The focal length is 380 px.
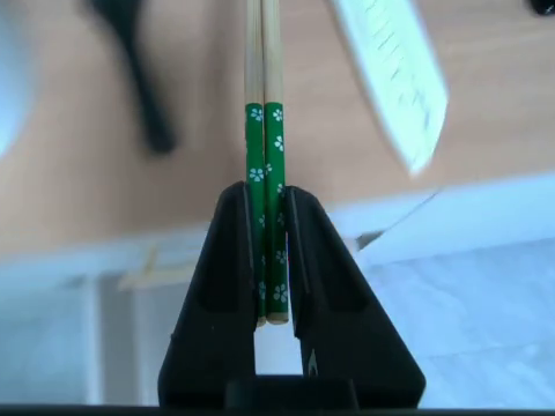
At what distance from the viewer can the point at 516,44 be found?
246 mm

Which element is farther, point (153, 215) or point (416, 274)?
point (416, 274)

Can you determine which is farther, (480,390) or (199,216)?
(480,390)

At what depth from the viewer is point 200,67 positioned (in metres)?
0.237

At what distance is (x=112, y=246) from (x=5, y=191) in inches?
3.05

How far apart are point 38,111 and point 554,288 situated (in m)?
1.064

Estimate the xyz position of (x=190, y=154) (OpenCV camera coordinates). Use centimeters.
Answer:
(-5.2, -3.2, 21.9)

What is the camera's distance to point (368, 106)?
0.229 metres

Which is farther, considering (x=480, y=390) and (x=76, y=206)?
(x=480, y=390)

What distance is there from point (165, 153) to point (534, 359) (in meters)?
1.006

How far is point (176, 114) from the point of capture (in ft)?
0.743

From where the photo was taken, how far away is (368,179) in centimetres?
21.6

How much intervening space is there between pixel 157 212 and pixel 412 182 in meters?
0.143

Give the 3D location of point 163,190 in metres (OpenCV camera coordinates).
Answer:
(-0.066, -0.010, 0.213)

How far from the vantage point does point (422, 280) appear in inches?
35.60

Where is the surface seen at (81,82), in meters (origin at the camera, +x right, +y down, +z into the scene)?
(-0.126, -0.081, 0.232)

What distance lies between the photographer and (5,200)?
0.681ft

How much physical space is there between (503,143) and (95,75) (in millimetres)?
249

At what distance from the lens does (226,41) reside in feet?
0.797

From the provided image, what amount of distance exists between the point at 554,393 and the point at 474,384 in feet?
0.566

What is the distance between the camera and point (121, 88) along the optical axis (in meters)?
0.233
